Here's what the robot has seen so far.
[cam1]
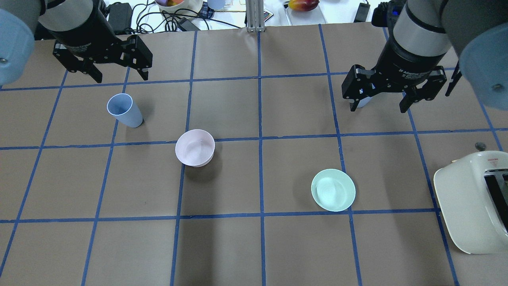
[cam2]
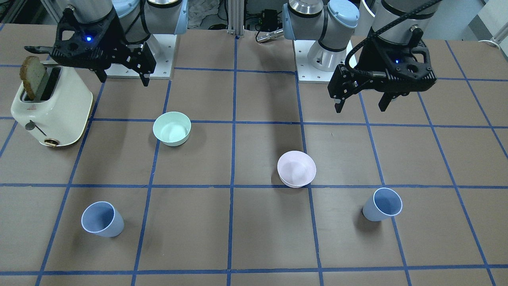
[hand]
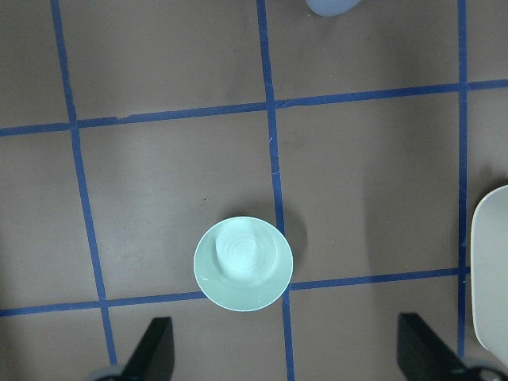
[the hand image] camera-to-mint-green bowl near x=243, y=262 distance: 483 mm
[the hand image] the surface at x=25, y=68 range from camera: 442 mm
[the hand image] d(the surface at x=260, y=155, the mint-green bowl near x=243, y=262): 143 mm
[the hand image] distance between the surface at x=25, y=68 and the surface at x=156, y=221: 242 mm
